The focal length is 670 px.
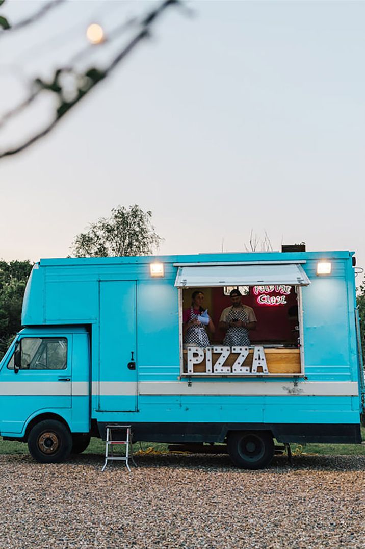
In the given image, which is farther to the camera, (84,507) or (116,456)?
(116,456)

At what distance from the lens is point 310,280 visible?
1001cm

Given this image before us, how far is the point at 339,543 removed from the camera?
5742 mm

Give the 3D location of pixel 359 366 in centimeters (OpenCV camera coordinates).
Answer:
(258, 135, 974)

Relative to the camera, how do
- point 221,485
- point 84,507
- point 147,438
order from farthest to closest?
1. point 147,438
2. point 221,485
3. point 84,507

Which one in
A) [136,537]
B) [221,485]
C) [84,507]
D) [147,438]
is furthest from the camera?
[147,438]

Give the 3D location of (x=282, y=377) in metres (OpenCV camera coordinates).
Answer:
(1.48, 1.52, 9.87)

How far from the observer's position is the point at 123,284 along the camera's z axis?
1030cm

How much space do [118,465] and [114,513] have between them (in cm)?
339

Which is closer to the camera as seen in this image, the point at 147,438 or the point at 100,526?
the point at 100,526

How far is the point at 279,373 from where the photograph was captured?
32.4ft

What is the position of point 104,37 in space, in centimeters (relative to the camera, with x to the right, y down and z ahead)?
(-11, -33, 93)

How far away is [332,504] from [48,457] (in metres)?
4.70

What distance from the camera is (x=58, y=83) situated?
37.7 inches

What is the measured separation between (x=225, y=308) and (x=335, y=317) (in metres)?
2.39

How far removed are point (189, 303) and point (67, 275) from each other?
8.10 feet

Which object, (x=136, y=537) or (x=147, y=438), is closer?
(x=136, y=537)

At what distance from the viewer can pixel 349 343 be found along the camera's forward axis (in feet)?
32.1

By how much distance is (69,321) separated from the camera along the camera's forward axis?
34.0 feet

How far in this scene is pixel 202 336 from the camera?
10.4 metres

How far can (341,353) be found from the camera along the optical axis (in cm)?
977

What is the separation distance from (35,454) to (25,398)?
867mm

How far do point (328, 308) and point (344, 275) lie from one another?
1.79 ft
